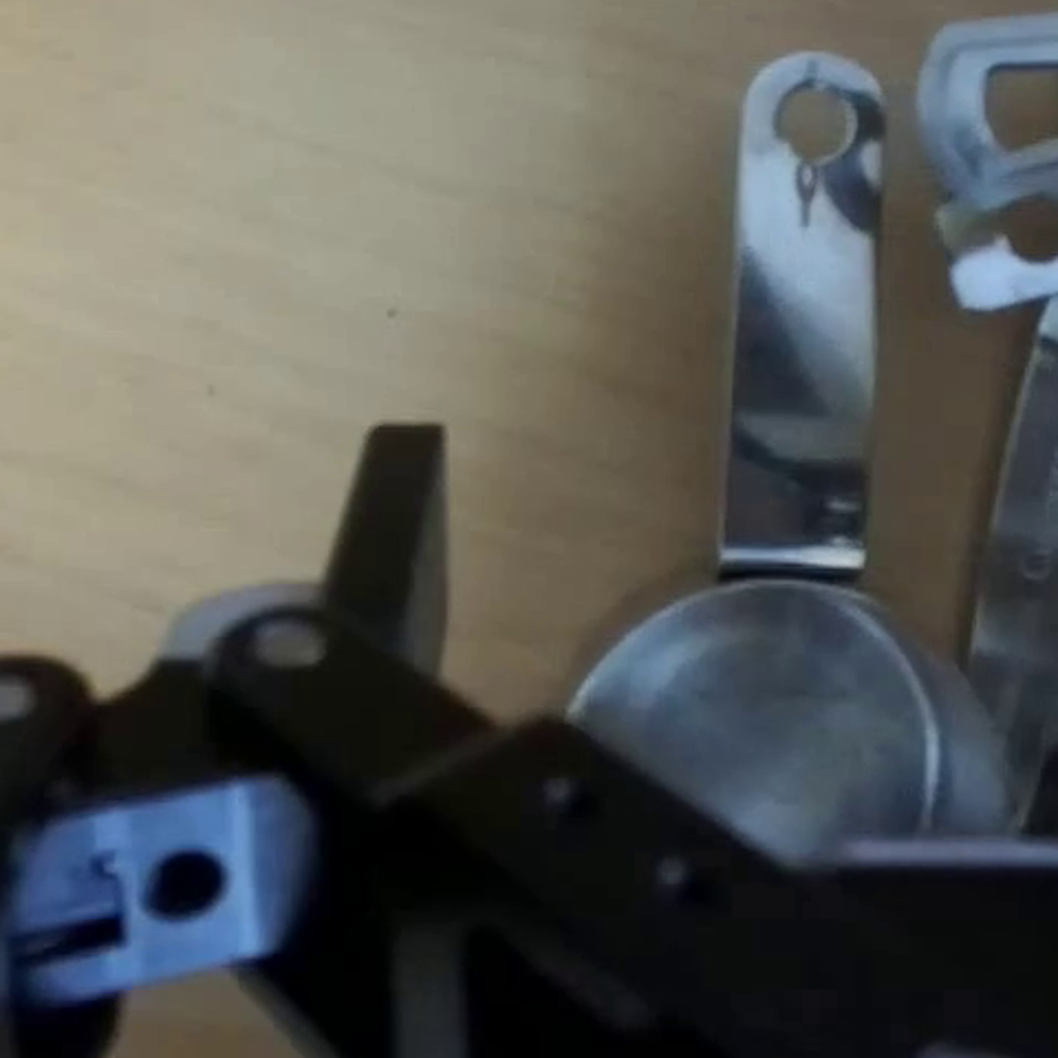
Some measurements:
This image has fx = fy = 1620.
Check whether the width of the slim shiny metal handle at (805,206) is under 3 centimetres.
Yes

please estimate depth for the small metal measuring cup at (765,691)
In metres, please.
About 0.204 metres

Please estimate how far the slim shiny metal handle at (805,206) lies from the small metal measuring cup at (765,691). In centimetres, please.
About 6.2 centimetres

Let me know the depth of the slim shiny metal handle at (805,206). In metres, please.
About 0.196 metres

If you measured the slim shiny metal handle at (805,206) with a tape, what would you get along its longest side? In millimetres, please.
About 64 millimetres

